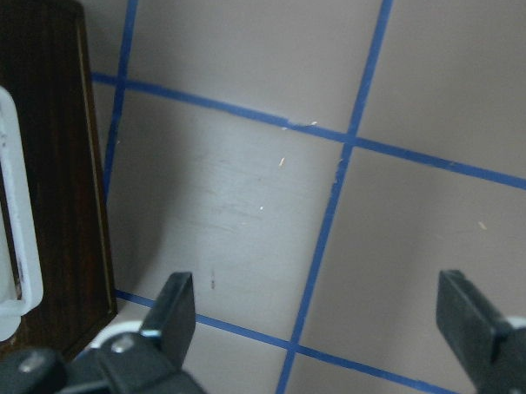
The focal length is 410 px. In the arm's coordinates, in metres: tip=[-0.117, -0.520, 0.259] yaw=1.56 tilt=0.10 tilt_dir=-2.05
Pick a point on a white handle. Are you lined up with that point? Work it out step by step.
White handle: pixel (12, 161)
Going straight down, the gripper lands at: (326, 181)
Error right in the image ≈ -0.201 m
Error up in the image ≈ 0.038 m
Image right, in the arm's axes = (cos(yaw), sin(yaw)) = (cos(1.56), sin(1.56)) = (0.011, 1.000)
Image up, in the arm's axes = (-sin(yaw), cos(yaw)) = (-1.000, 0.011)
Move = error right * image right + error up * image up = -0.201 * (0.011, 1.000) + 0.038 * (-1.000, 0.011) = (-0.040, -0.201) m
Target = tip + move = (-0.117, -0.520) + (-0.040, -0.201) = (-0.157, -0.721) m
Distance to move = sqrt((-0.040)^2 + (-0.201)^2) = 0.205 m
Lined up (within 0.02 m)? 0.205 >= 0.02, so no
